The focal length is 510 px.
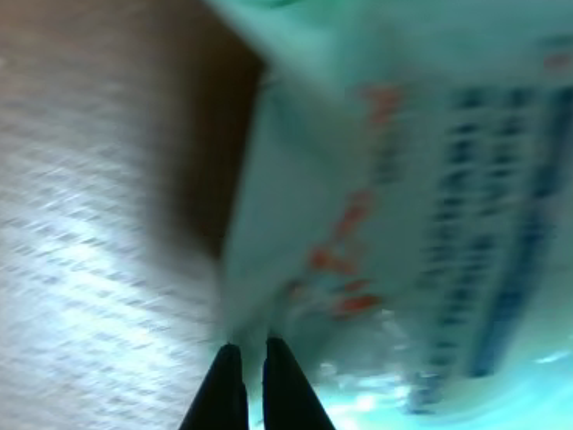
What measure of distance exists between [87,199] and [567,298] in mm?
97

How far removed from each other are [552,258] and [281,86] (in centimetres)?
6.0

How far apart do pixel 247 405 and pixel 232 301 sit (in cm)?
3.6

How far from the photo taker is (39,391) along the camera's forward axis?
4.37 inches

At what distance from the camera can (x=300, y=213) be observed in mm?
95

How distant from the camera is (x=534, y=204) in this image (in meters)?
0.10

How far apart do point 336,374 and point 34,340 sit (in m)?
0.07

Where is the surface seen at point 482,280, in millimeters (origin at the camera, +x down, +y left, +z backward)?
(12, -36, -98)

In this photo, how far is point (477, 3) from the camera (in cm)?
8.5

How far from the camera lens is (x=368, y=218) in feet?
0.30

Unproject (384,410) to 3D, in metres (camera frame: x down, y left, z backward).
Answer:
(0.039, -0.019, -0.104)

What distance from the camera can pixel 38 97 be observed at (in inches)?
3.54

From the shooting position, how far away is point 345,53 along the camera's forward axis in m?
0.09

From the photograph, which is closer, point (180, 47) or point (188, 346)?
point (180, 47)

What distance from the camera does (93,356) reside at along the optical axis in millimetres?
109

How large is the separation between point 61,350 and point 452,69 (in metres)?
0.10

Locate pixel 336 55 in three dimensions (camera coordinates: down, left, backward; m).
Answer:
(-0.027, -0.008, -0.087)

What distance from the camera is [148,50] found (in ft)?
0.29

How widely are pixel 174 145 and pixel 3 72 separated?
3.4cm

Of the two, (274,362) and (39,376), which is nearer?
(274,362)
